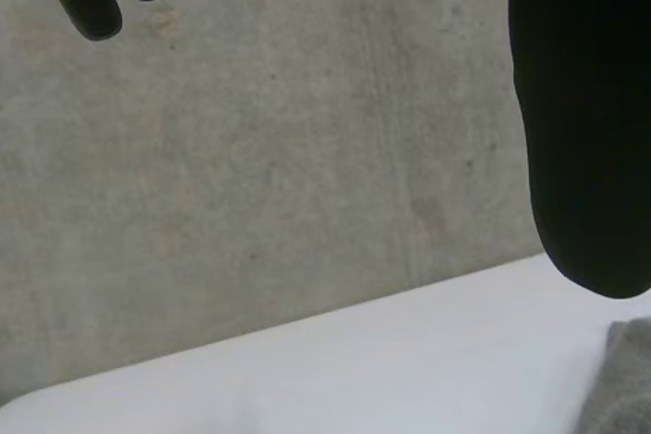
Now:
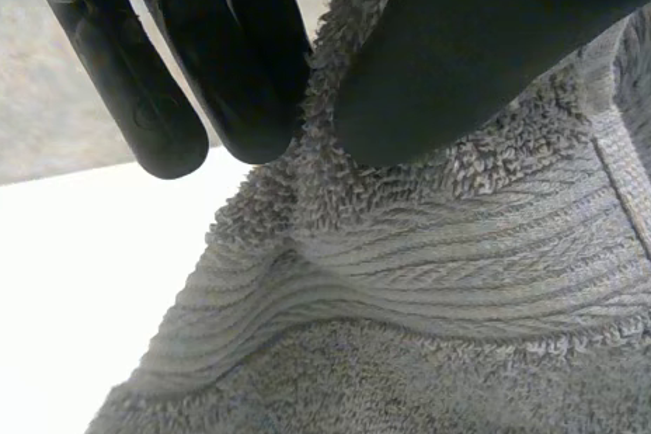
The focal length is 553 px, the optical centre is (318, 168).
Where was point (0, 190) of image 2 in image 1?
[275, 331]
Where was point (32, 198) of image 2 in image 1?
[307, 345]
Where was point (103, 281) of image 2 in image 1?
out of view
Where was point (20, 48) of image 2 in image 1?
[287, 210]
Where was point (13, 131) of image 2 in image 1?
[282, 279]
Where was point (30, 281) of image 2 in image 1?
out of view
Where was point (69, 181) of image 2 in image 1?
[330, 322]
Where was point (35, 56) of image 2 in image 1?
[299, 215]
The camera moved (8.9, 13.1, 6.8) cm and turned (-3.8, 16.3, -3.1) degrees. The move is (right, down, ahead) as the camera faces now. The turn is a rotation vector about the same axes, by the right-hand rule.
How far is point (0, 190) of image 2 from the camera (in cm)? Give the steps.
Match in image 1: (275, 331)
Lens distortion: small
With the camera's turn undone = (275, 331) rotated by (3.8, -16.3, 3.1) degrees = (102, 294)
Parallax in y = 294 − 190 = 104 px
Pixels from centre = 294 − 168 = 126 px
Depth = (focal length × move down − pixels from centre × move ahead) ÷ parallax = (553 × 13.1 − 126 × 6.8) ÷ 104 = (7244.3 − 856.8) ÷ 104 = 6387.5 ÷ 104 = 61.4 cm
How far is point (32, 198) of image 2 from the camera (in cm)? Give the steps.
Match in image 1: (307, 345)
Lens distortion: small
With the camera's turn undone = (307, 345) rotated by (3.8, -16.3, 3.1) degrees = (137, 308)
Parallax in y = 308 − 198 = 110 px
Pixels from centre = 308 − 168 = 140 px
Depth = (focal length × move down − pixels from centre × move ahead) ÷ parallax = (553 × 13.1 − 140 × 6.8) ÷ 110 = (7244.3 − 952) ÷ 110 = 6292.3 ÷ 110 = 57.2 cm
